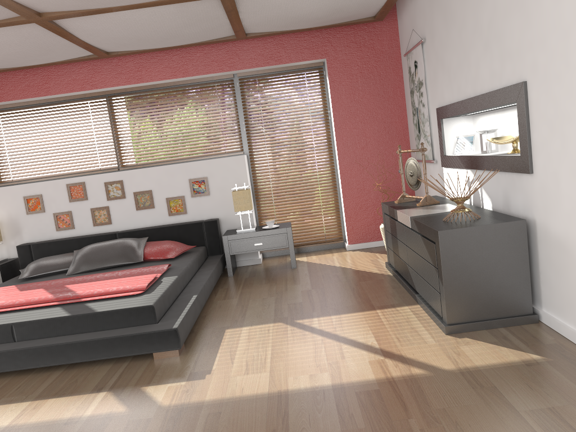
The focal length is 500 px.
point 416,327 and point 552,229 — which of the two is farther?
point 416,327

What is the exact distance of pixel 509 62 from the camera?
2.91m

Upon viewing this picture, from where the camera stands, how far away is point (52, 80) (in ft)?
17.5

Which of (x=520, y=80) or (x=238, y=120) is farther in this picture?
(x=238, y=120)

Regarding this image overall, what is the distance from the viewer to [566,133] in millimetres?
2413

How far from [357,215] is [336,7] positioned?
222 cm

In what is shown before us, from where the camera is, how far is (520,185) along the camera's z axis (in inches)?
117

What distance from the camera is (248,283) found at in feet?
15.4

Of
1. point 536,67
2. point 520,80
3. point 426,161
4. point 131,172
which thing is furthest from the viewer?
point 131,172

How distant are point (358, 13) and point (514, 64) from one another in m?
2.15

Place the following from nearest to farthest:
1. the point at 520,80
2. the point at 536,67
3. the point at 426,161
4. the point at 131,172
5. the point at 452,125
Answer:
the point at 536,67 → the point at 520,80 → the point at 452,125 → the point at 426,161 → the point at 131,172

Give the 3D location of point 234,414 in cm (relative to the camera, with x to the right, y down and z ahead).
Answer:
(-25, 91, 229)

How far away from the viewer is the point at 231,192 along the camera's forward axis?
540 centimetres

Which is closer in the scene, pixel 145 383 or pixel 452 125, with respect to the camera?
pixel 145 383

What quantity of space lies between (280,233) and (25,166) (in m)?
3.06

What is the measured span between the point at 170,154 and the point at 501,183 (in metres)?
3.70

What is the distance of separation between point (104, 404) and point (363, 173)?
3.70 m

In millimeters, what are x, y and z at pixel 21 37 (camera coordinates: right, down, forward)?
(-2157, -1439, 4031)

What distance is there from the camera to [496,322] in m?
2.87

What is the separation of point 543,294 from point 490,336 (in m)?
0.41

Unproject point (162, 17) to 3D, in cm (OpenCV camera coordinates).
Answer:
(-99, -158, 396)

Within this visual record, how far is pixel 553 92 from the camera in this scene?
249cm

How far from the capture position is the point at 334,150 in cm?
566
